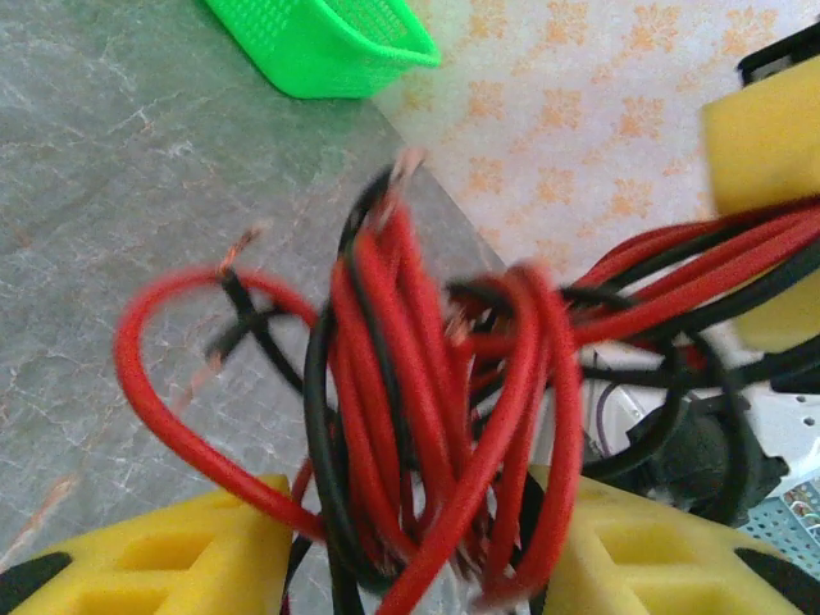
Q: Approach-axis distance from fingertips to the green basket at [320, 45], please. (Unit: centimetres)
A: 40 centimetres
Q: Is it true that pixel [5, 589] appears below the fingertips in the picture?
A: yes
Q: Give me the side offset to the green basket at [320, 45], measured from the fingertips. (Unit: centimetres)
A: left by 8 centimetres
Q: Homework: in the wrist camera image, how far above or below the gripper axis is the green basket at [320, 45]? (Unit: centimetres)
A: up by 9 centimetres
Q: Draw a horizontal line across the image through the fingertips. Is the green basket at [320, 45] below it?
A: no
